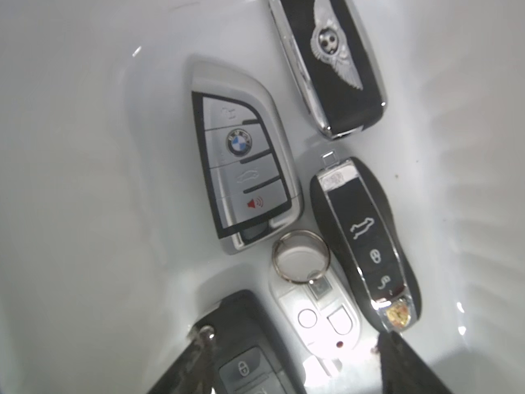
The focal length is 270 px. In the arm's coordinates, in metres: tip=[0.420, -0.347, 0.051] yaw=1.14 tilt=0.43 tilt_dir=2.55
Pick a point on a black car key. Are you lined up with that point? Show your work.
Black car key: pixel (258, 382)
Going straight down, the gripper lands at: (291, 304)
Offset right in the picture: about -0.015 m
Offset up in the picture: about -0.030 m
Picture right, in the arm's axes = (cos(yaw), sin(yaw)) = (cos(1.14), sin(1.14)) = (0.418, 0.909)
Picture up, in the arm's axes = (-sin(yaw), cos(yaw)) = (-0.909, 0.418)
Move = offset right * picture right + offset up * picture up = -0.015 * (0.418, 0.909) + (-0.030) * (-0.909, 0.418) = (0.021, -0.026) m
Goal = tip + move = (0.420, -0.347) + (0.021, -0.026) = (0.441, -0.373) m
Distance to move = sqrt(0.021^2 + (-0.026)^2) = 0.033 m
Lined up (within 0.02 m)? 0.033 >= 0.02, so no
